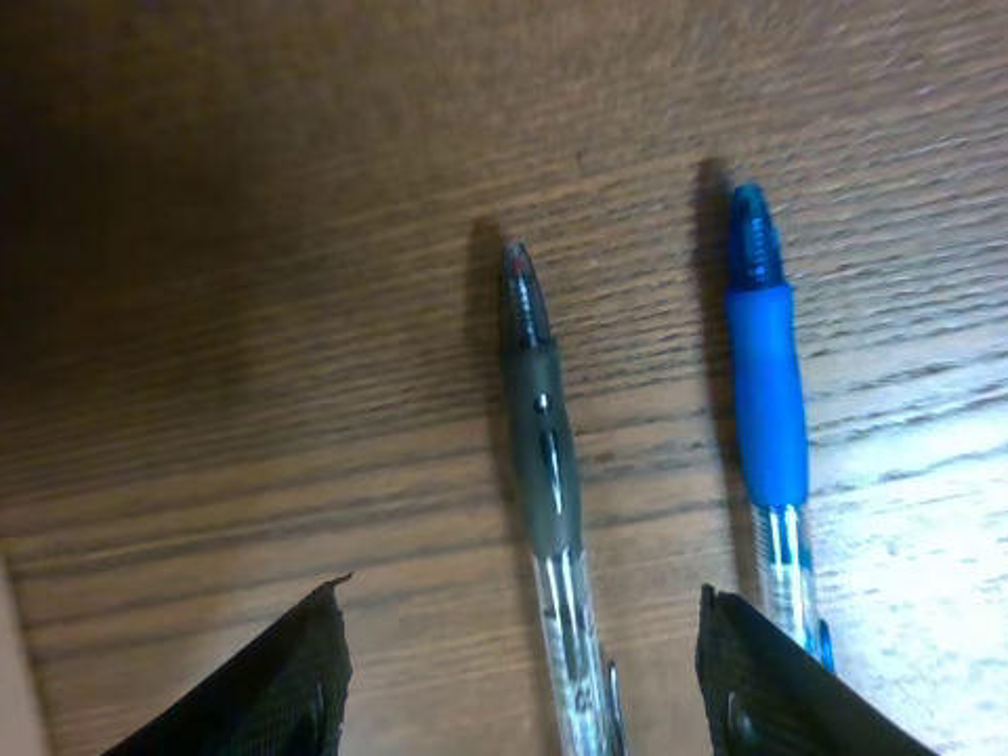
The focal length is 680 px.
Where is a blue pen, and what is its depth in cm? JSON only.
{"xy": [759, 303], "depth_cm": 11.4}
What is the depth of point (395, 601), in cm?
14.4
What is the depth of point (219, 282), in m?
0.12
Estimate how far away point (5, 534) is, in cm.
14.0
